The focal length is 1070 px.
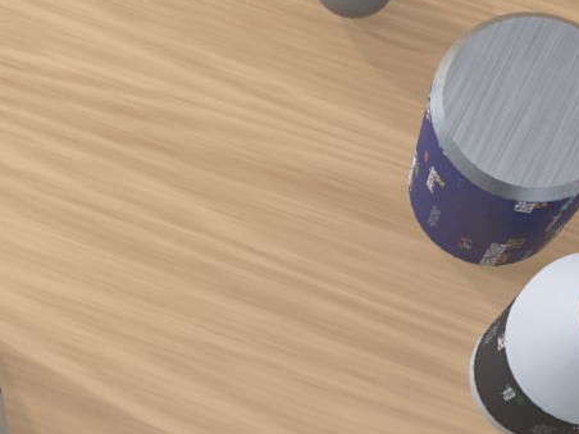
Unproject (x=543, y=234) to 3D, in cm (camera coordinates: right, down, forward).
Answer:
(10.4, 0.7, 43.8)

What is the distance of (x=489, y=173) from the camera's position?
382 millimetres

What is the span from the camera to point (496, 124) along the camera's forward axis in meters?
0.387

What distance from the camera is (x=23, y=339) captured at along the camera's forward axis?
19.01 inches

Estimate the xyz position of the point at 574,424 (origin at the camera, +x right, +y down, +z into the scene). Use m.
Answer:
(0.100, 0.073, 0.373)

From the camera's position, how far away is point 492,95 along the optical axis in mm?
390

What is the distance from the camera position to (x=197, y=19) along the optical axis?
523 millimetres

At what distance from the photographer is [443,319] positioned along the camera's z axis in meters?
0.479

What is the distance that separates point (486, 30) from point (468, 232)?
0.086 m

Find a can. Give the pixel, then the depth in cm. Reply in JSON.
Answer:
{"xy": [516, 136], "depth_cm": 38.6}

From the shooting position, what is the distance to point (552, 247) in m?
0.487

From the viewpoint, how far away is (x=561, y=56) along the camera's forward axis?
393 mm
